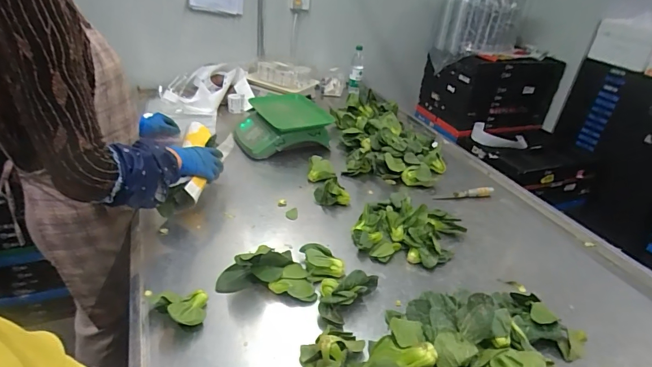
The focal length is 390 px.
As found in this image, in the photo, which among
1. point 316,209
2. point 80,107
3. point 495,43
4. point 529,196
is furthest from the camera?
point 495,43

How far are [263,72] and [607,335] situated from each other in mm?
1347

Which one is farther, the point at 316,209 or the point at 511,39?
the point at 511,39

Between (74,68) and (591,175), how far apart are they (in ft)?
7.035

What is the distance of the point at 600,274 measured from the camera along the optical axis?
2.972 feet

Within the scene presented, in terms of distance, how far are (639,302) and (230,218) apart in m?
0.939

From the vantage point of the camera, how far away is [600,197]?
1.912 metres

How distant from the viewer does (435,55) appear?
6.375ft

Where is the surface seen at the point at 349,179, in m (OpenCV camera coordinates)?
(0.072, -0.013, 1.202)

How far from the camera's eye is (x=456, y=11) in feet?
6.229

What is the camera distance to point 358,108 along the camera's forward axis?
1587 millimetres

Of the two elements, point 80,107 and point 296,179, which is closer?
point 80,107

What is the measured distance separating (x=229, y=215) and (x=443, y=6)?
1.633m

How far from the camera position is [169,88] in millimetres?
1546

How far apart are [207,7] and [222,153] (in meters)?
0.786

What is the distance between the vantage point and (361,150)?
126.6cm

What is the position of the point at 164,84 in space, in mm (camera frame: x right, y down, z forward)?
(-657, -400, 1581)

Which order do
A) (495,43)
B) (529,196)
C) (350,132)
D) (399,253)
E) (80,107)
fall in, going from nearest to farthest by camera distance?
(80,107), (399,253), (529,196), (350,132), (495,43)

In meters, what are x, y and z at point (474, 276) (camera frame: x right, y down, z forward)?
(0.333, 0.208, 0.870)

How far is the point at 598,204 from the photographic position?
192.2cm

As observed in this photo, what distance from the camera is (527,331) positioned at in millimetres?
710

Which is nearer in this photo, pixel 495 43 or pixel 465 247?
pixel 465 247

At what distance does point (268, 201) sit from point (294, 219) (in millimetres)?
109
